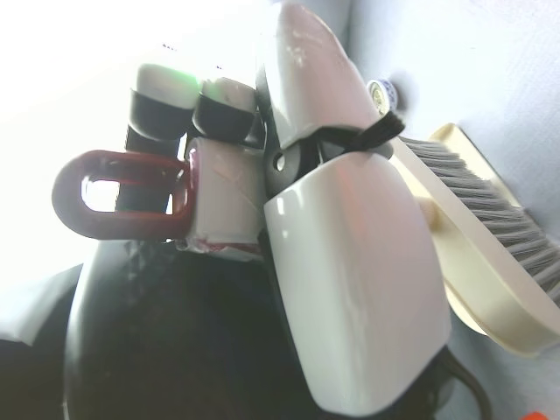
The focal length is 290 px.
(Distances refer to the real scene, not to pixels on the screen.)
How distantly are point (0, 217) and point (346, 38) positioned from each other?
583mm

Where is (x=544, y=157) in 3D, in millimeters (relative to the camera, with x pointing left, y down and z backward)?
(-177, -51, -196)

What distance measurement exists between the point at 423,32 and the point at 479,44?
0.068 meters

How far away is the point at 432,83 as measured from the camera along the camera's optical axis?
27.4cm

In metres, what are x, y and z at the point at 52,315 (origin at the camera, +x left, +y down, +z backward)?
(0.380, 0.136, -0.457)

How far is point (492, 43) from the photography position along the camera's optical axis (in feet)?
0.662

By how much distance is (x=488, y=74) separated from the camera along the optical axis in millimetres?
214

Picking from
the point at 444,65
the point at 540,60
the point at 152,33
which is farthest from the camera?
the point at 152,33

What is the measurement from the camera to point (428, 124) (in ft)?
0.992

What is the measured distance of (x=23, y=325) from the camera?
0.427 metres

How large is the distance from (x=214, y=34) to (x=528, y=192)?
1.274ft

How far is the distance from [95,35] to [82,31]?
0.013 m

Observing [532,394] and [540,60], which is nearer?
[540,60]

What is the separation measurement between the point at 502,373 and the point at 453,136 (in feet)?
0.968

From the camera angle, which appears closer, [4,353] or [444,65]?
[444,65]

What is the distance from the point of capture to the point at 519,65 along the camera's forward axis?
18.9cm

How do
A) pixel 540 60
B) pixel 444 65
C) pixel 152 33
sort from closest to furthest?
1. pixel 540 60
2. pixel 444 65
3. pixel 152 33

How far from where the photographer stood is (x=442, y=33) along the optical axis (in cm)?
24.0

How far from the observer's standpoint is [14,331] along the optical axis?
0.423 m

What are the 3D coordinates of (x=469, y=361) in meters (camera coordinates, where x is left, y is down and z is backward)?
(-0.261, 0.190, -0.414)

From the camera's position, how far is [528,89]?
0.189 meters

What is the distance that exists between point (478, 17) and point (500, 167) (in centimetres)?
11.3
